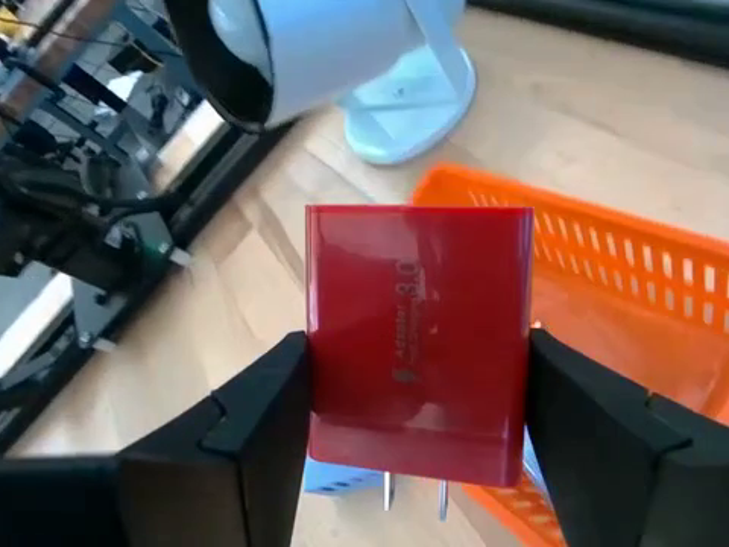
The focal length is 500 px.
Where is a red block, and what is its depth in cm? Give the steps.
Pixel: (419, 327)
Opposite edges: (415, 475), (419, 207)
Span in the image = √((419 - 415)² + (475 - 207)²) = 268 px
Actual span ≈ 5.3 cm
Depth = focal length · actual span / span in the image = 500 · 5.3 / 268 = 9.9 cm
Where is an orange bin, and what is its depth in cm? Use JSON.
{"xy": [650, 274], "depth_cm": 19.1}
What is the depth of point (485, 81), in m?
0.333
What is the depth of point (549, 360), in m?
0.088
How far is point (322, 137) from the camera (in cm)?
41.0
